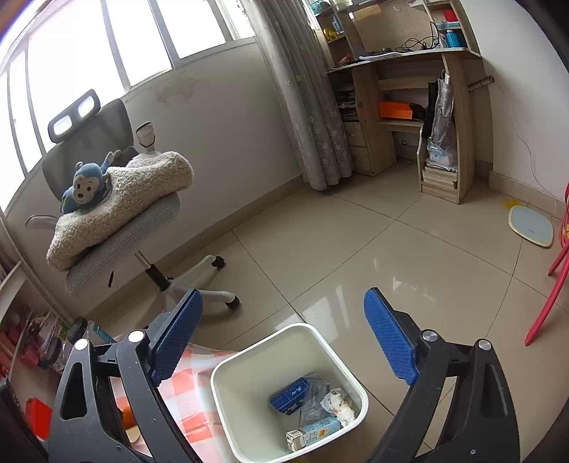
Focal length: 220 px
I'm trying to figure out if the crumpled white wad at [338, 406] or the blue packet at [290, 392] is closer to the camera. Which? Answer: crumpled white wad
I'm trying to figure out if the spot at [405, 242] or the spot at [460, 263] is closer to the camera. Which? Answer: spot at [460, 263]
I'm trying to figure out if the spot at [405, 229] or the spot at [291, 355] is closer to the camera. Which? Answer: spot at [291, 355]
I'm trying to figure out if the spot at [175, 257] or the spot at [173, 333] is closer to the camera. Which? Answer: spot at [173, 333]
How far back from the lens is the spot at [456, 260] (inches)? Digits only. Answer: 24.3
